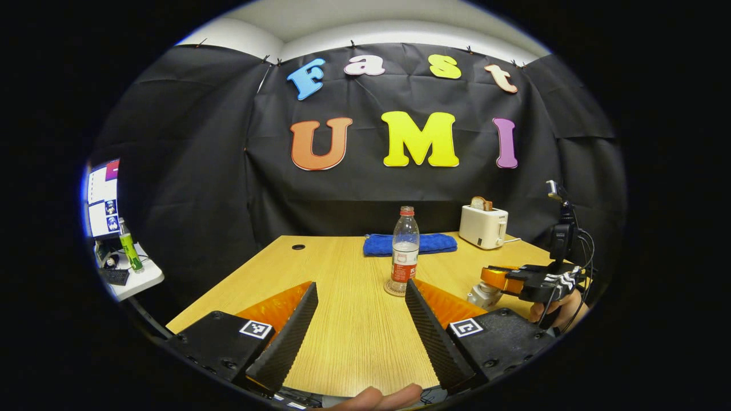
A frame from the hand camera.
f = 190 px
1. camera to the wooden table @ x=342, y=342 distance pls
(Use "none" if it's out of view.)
222 mm.
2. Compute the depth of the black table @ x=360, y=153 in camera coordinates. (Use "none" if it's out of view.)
none
